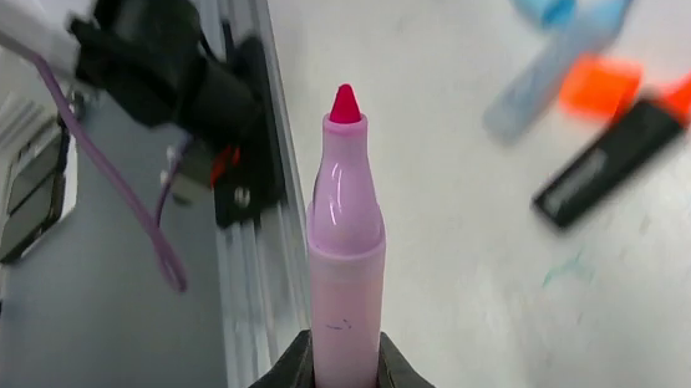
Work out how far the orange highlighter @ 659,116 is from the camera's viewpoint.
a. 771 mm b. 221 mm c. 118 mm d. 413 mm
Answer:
b.
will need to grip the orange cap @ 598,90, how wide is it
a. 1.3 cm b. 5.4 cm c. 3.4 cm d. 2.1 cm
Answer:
c.
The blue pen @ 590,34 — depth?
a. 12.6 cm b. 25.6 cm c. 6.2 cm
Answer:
b.
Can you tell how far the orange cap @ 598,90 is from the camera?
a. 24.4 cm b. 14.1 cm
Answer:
a.
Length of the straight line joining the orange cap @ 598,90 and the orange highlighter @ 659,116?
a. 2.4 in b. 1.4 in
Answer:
b.
